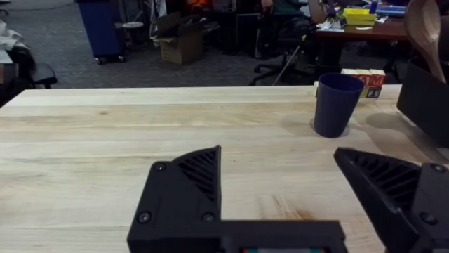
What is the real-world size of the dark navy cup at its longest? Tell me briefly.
The real-world length of the dark navy cup comes to approximately 12.1 centimeters.
